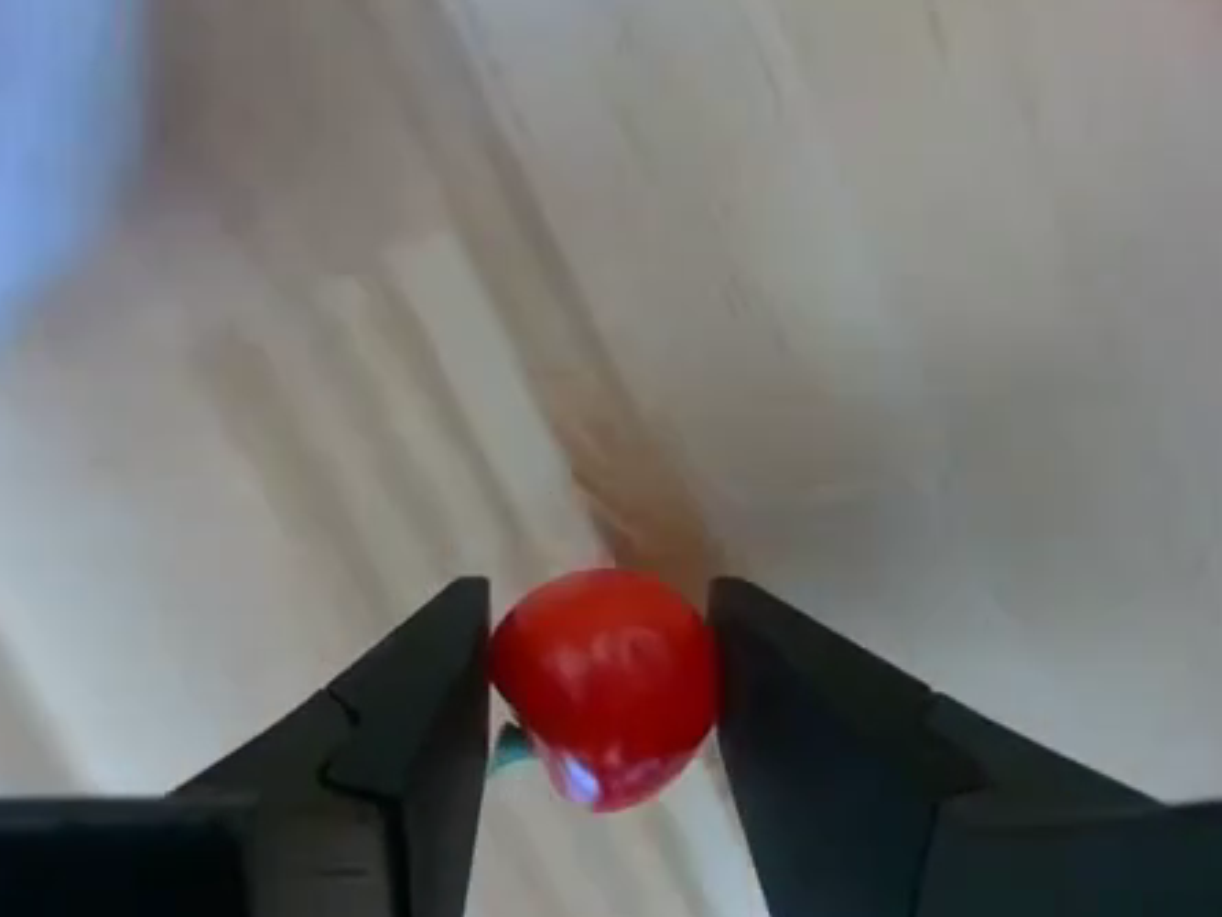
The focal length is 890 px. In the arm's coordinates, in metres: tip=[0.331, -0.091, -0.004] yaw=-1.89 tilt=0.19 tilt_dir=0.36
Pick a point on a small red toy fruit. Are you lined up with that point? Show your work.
Small red toy fruit: pixel (605, 687)
Spot straight below the gripper: (615, 624)
Error right in the picture ≈ 0.000 m
Error up in the picture ≈ 0.001 m
Picture right, in the arm's axes = (cos(yaw), sin(yaw)) = (cos(-1.89), sin(-1.89)) = (-0.314, -0.949)
Picture up, in the arm's axes = (-sin(yaw), cos(yaw)) = (0.949, -0.314)
Move = error right × picture right + error up × picture up = 0.000 × (-0.314, -0.949) + 0.001 × (0.949, -0.314) = (0.001, 0.000) m
New position = tip + move = (0.331, -0.091) + (0.001, 0.000) = (0.332, -0.091) m
Length of the move = √(0.001² + 0.000²) = 0.001 m
Lined up (within 0.02 m)? 0.001 < 0.02, so yes
